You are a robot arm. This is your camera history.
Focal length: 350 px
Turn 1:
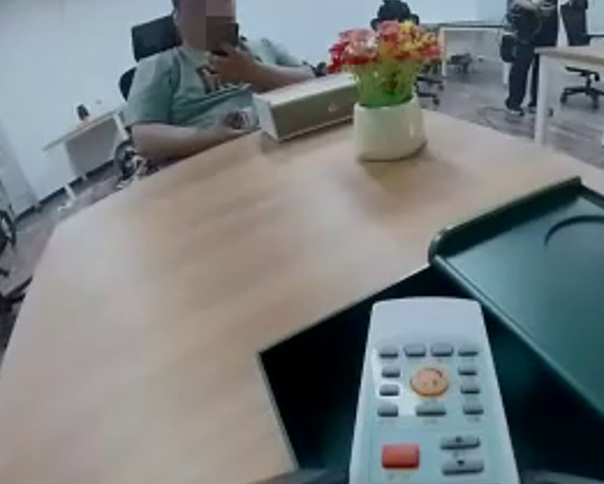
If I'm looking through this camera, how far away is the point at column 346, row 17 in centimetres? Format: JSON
{"result_cm": 519.4}

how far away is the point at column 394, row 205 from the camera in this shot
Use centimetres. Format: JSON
{"result_cm": 40.7}

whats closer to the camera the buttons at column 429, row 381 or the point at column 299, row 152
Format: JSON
{"result": "buttons at column 429, row 381"}

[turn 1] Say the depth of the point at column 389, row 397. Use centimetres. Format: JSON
{"result_cm": 10.5}

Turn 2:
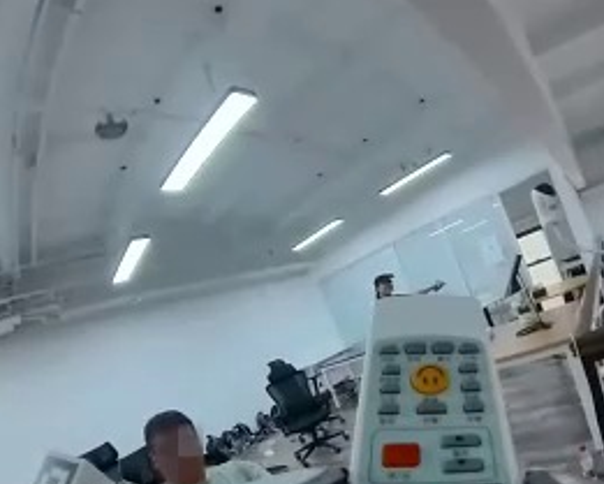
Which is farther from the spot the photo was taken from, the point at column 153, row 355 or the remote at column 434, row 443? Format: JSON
{"result": "point at column 153, row 355"}

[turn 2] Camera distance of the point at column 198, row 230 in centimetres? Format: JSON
{"result_cm": 636.6}

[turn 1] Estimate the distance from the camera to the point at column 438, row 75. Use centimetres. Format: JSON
{"result_cm": 469.8}

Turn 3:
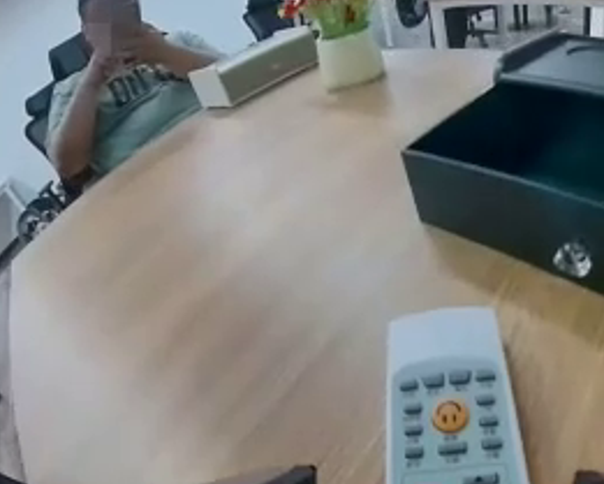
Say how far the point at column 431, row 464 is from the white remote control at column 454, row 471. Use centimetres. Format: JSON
{"result_cm": 1.0}

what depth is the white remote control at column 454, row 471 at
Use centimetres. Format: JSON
{"result_cm": 10.1}

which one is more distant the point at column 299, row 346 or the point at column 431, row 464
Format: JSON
{"result": "point at column 299, row 346"}

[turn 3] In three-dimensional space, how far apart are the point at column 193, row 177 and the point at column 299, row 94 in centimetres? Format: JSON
{"result_cm": 25.6}

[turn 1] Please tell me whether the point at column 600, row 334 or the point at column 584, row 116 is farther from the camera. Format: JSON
{"result": "point at column 584, row 116"}

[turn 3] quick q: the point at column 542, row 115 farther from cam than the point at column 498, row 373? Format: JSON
{"result": true}

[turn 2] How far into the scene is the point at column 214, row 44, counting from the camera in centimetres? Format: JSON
{"result_cm": 290.3}

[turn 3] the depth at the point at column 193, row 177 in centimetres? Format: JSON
{"result_cm": 49.3}

